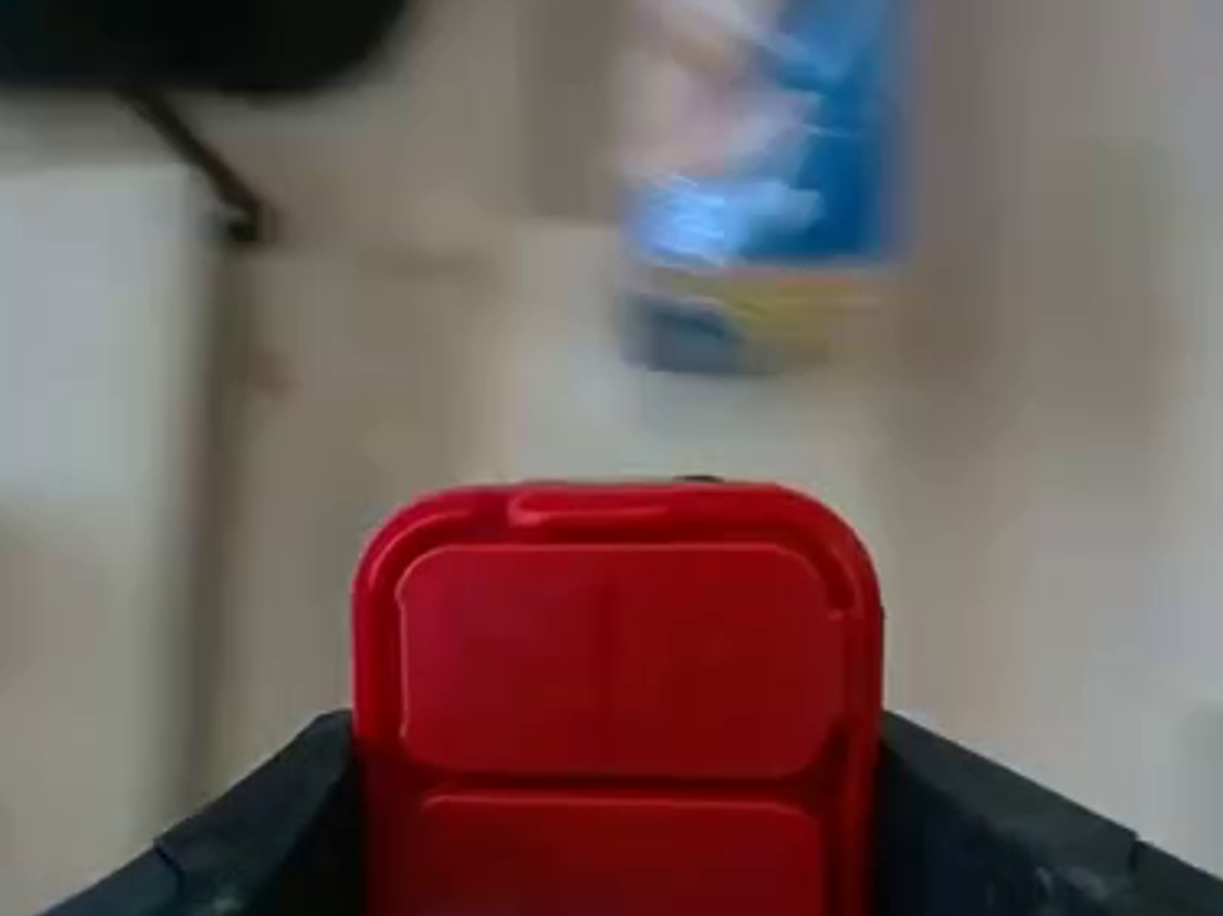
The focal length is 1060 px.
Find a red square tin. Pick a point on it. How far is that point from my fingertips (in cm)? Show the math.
Where the fingertips would meet: pixel (621, 760), depth ≈ 11.0 cm
Red square tin: pixel (618, 793), depth ≈ 8.8 cm
Ahead = object depth − fingertip depth = 8.8 − 11.0 = -2.2 cm
Right of the fingertips ≈ -0.2 cm
Down from the fingertips ≈ -0.1 cm
Straight-line distance = √(ahead² + right² + down²) = √((-2.2)² + (-0.2)² + (-0.1)²) = 2.2 cm
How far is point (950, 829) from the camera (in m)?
0.080
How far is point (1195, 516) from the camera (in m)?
0.257
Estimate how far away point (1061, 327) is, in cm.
26.8
